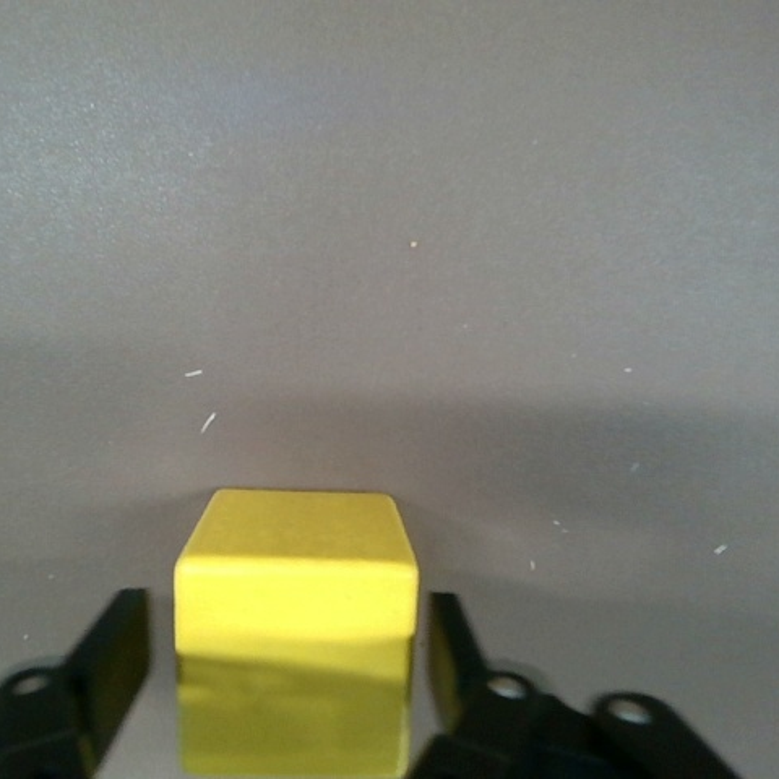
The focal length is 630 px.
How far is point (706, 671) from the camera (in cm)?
17.5
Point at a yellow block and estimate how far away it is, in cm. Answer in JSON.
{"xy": [296, 583], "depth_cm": 11.5}
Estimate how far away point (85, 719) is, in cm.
11.6
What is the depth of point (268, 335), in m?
0.16
